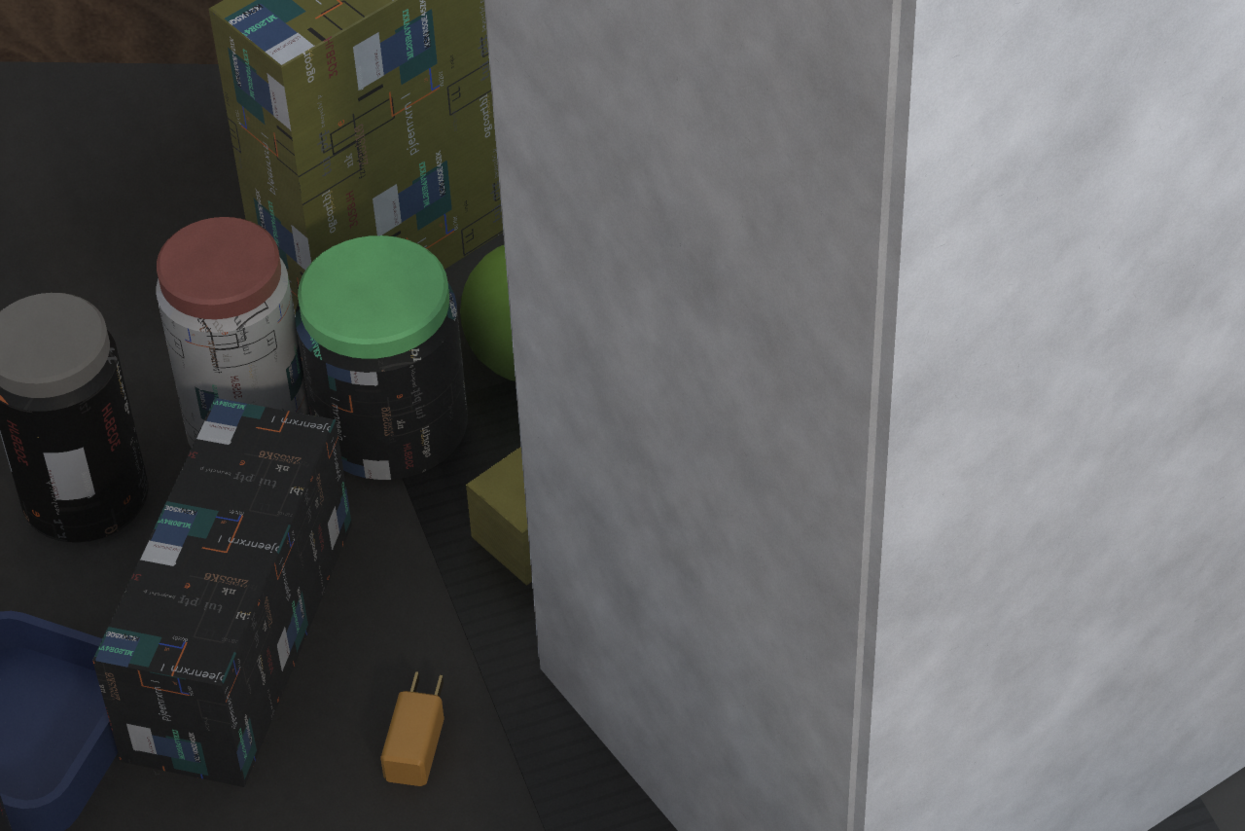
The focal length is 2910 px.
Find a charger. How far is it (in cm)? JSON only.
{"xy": [412, 736], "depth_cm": 145.9}
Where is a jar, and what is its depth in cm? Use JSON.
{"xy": [229, 319], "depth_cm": 151.4}
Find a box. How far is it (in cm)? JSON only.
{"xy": [361, 123], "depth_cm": 157.6}
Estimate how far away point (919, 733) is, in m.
1.22
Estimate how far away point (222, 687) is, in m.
1.40
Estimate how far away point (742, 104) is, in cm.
102.1
